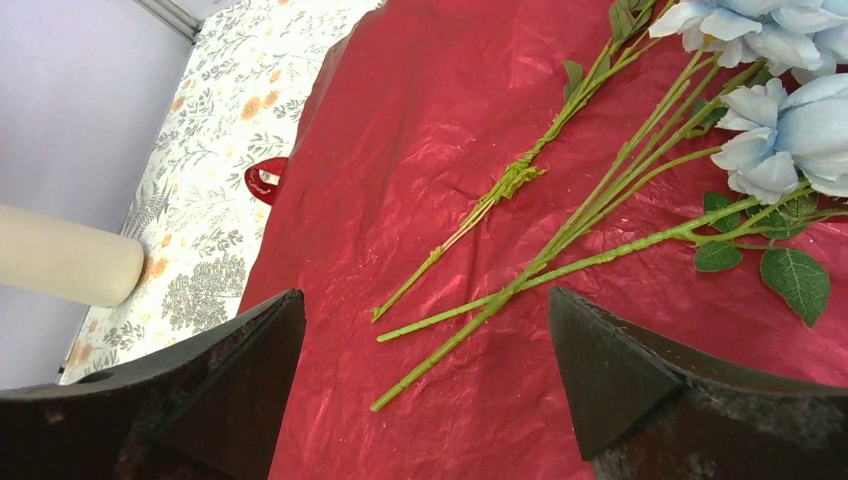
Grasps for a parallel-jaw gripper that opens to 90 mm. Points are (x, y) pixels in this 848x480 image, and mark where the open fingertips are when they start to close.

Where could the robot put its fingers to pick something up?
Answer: [[748, 304], [815, 277]]

